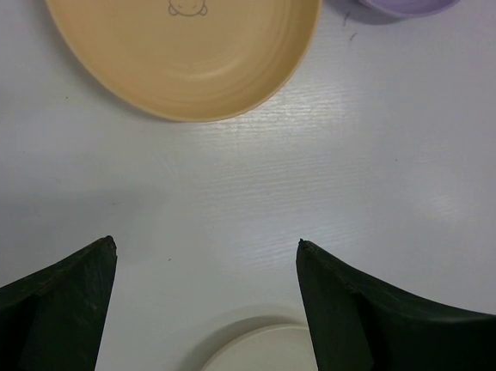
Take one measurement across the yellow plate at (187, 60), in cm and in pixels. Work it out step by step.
Physical size ≈ 16.4 cm
Edge pixels: (80, 60), (300, 60)
Size in pixels = 300 - 80 = 220 px
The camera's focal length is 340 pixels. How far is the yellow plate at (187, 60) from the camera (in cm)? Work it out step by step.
Distance = focal length * physical size / size in pixels = 340 * 16.4 / 220 = 25.3 cm
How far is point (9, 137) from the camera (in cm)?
24.3
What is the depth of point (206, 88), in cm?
26.7
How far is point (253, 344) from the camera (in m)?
0.338
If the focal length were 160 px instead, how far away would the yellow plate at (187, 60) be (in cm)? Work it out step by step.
Distance = focal length * physical size / size in pixels = 160 * 16.4 / 220 = 11.9 cm
